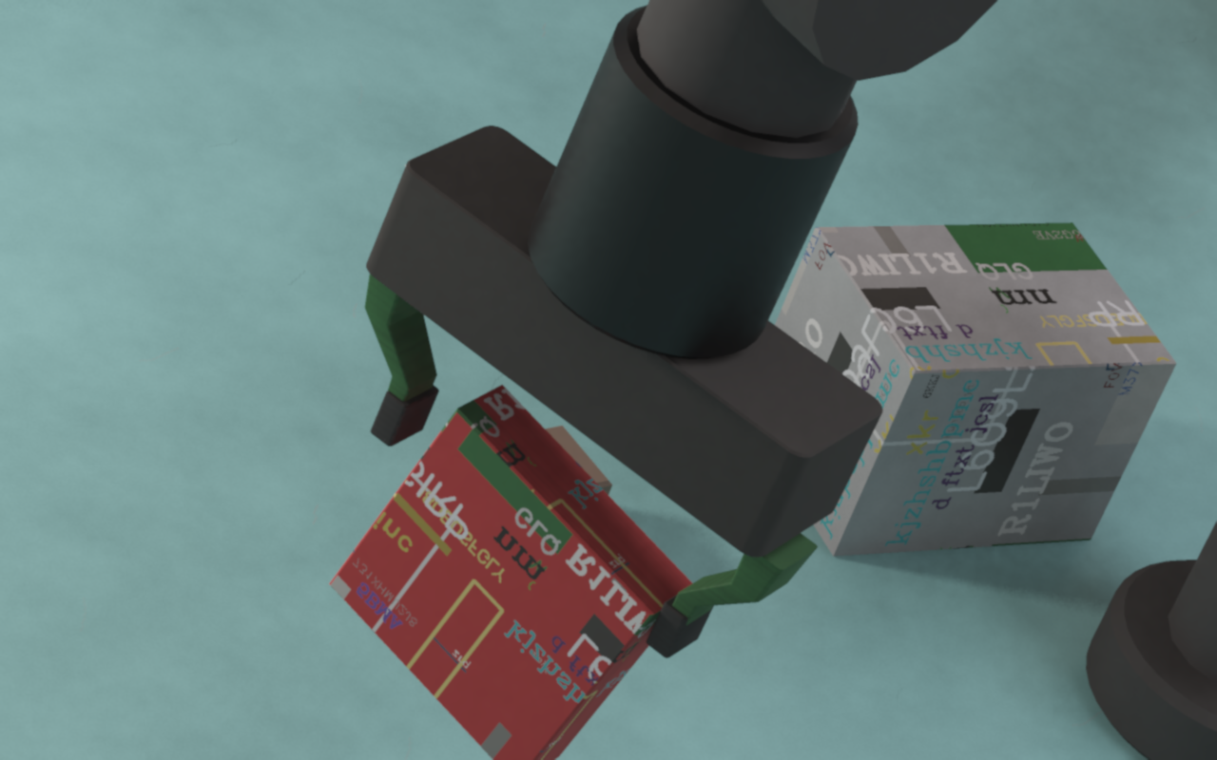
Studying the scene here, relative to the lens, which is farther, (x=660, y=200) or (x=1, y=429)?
(x=1, y=429)

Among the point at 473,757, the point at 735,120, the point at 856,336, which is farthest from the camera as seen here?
the point at 856,336

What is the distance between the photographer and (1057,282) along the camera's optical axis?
5.822 ft

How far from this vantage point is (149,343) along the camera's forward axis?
172.4 cm

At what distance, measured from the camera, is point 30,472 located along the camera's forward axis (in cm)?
164.2

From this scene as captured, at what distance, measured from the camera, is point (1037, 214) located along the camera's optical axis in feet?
6.548

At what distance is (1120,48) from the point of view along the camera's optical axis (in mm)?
2136

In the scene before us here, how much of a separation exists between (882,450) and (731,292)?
46.8cm

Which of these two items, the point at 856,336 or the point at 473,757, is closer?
the point at 473,757

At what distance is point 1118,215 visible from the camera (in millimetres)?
2016

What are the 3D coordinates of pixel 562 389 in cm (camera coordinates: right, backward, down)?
(-1.4, -129.5, 0.3)

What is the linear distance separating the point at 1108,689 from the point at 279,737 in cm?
34.3

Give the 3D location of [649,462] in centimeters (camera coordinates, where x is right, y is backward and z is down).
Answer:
(1.2, -128.6, 2.4)

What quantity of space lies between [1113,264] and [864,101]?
0.140m

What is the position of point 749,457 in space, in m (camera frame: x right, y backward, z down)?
(0.040, -1.265, 0.022)

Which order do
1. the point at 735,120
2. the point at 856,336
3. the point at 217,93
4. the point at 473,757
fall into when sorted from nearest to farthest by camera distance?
1. the point at 735,120
2. the point at 473,757
3. the point at 856,336
4. the point at 217,93

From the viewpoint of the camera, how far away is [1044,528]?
1793mm

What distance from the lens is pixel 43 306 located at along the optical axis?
1722 mm

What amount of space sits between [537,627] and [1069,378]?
1.466 feet

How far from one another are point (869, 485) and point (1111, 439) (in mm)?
110

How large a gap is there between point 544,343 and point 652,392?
0.038 m

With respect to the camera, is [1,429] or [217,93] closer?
[1,429]

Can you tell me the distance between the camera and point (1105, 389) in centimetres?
174.9
